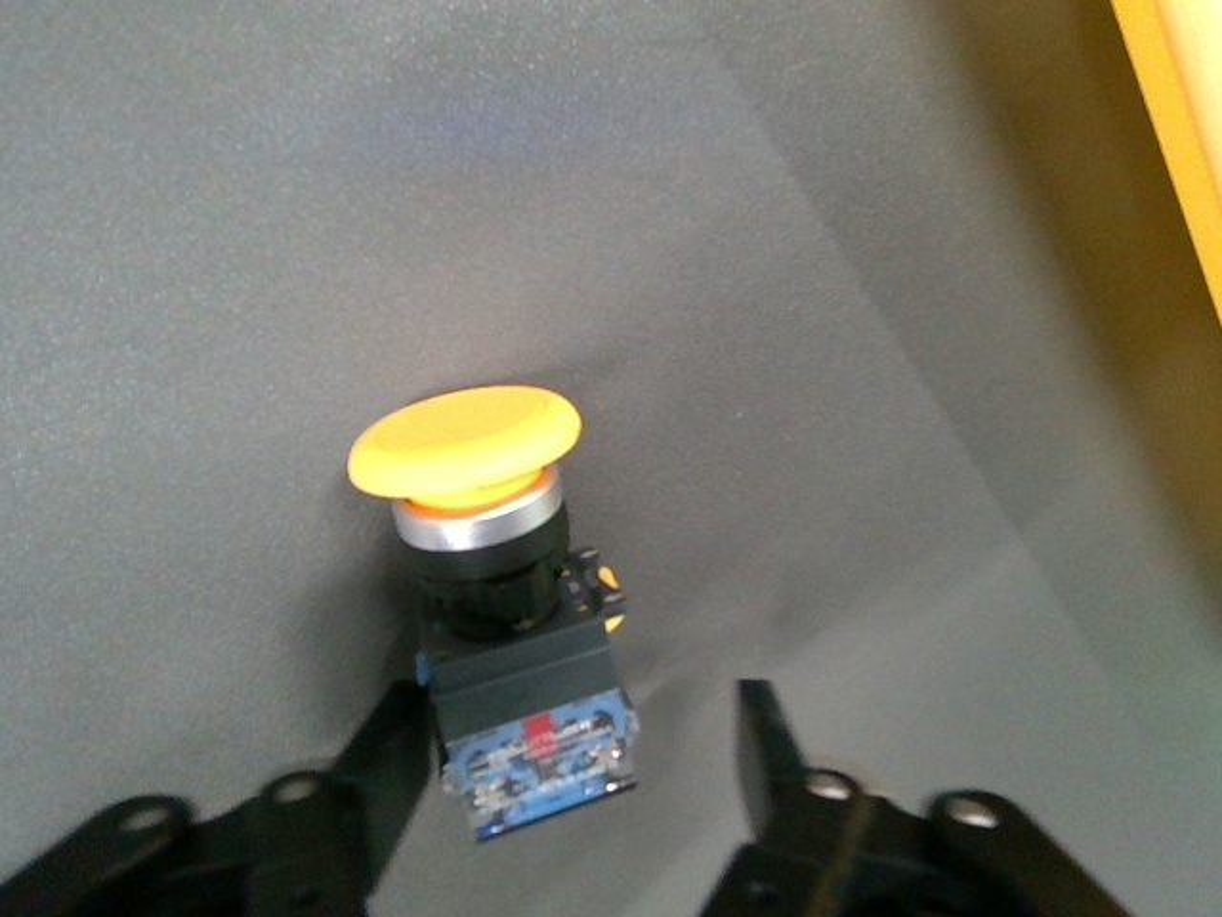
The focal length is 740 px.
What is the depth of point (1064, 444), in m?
0.190
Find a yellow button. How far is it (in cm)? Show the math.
Pixel: (461, 449)
Edges: (350, 479), (580, 421)
Span in the image = sqrt((580 - 350)^2 + (479 - 421)^2) = 237 px
Actual span: about 3.8 cm
Distance = focal length * actual span / span in the image = 740 * 3.8 / 237 = 11.9 cm
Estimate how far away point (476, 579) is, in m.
0.118
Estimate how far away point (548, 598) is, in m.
0.124
